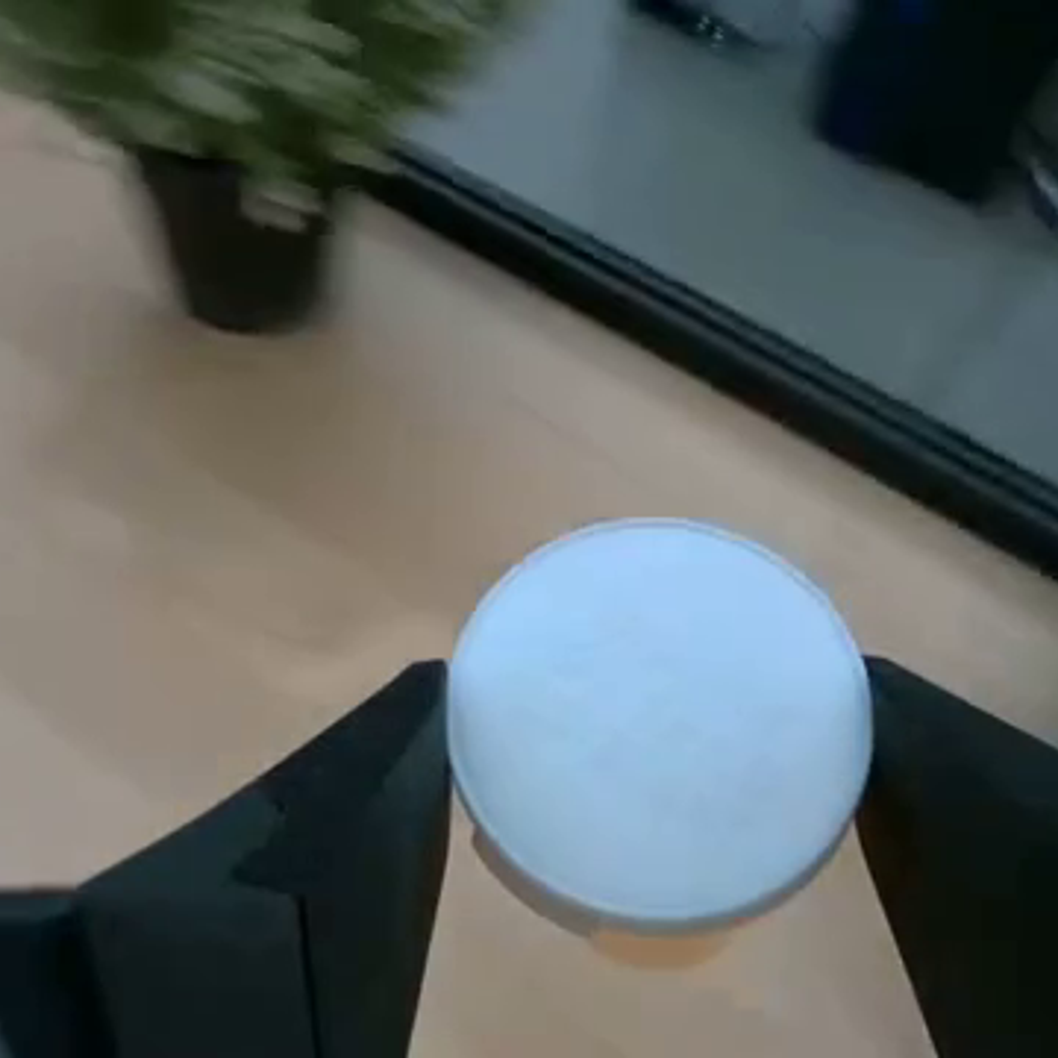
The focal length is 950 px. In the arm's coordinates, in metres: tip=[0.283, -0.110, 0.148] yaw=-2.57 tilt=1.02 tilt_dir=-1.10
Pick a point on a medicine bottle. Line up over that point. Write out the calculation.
Medicine bottle: at (656, 733)
Going straight down, the gripper lands at: (641, 697)
Offset right in the image ~ -0.001 m
Offset up in the image ~ -0.009 m
Image right, in the arm's axes = (cos(yaw), sin(yaw)) = (cos(-2.57), sin(-2.57)) = (-0.841, -0.541)
Image up, in the arm's axes = (-sin(yaw), cos(yaw)) = (0.541, -0.841)
Move = offset right * image right + offset up * image up = -0.001 * (-0.841, -0.541) + (-0.009) * (0.541, -0.841) = (-0.004, 0.008) m
Goal = tip + move = (0.283, -0.110) + (-0.004, 0.008) = (0.279, -0.102) m
Length of the move = sqrt((-0.004)**2 + 0.008**2) = 0.009 m
Lined up before moving (within 0.02 m)? 0.009 < 0.02, so yes
